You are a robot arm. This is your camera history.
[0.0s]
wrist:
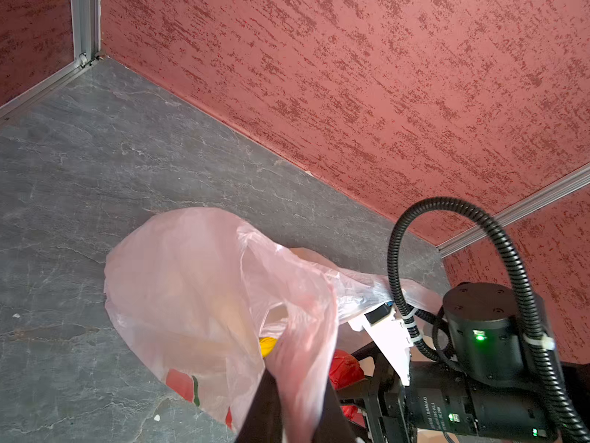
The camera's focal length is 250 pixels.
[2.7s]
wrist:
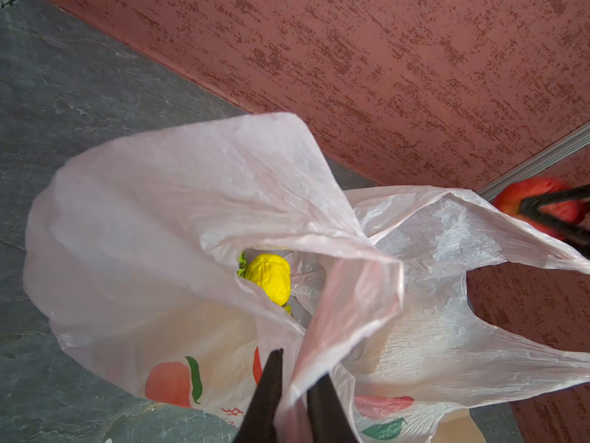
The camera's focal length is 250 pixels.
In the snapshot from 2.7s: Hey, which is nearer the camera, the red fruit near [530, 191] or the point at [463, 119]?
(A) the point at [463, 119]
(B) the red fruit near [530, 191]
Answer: B
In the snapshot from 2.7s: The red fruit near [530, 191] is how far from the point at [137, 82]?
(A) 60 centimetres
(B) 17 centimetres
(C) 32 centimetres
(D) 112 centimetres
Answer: A
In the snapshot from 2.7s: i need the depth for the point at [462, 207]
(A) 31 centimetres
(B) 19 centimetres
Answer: B
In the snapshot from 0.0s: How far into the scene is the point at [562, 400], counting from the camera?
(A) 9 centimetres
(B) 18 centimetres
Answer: B
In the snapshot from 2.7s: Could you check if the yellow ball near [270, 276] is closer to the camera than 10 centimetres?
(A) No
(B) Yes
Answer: A
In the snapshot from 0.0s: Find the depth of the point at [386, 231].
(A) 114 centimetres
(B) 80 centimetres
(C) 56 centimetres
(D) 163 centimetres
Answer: B
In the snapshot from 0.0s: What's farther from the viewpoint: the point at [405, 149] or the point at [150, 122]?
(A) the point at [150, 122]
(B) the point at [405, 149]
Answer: B
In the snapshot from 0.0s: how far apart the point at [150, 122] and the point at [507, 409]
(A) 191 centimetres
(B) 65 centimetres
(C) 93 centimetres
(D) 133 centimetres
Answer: B
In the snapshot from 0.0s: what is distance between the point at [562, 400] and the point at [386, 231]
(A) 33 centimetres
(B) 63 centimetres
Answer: B
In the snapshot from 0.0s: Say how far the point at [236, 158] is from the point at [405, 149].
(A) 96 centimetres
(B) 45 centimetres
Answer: B
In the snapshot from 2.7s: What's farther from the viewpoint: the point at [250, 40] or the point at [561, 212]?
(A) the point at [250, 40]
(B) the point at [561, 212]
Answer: A
